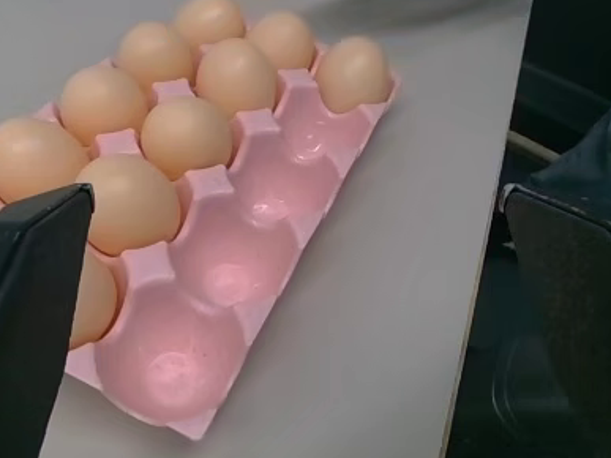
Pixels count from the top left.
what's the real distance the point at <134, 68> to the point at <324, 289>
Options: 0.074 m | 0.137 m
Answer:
0.137 m
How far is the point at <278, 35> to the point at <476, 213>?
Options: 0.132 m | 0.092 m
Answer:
0.132 m
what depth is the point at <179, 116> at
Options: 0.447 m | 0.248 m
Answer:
0.248 m
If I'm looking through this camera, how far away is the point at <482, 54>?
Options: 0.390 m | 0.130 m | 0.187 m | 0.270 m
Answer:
0.390 m
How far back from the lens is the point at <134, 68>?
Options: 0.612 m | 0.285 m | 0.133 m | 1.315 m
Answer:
0.285 m
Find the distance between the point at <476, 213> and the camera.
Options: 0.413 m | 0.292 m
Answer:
0.292 m
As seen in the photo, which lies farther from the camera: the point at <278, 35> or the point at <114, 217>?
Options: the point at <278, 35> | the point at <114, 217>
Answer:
the point at <278, 35>
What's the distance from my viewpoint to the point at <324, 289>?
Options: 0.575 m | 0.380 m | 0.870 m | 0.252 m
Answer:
0.252 m
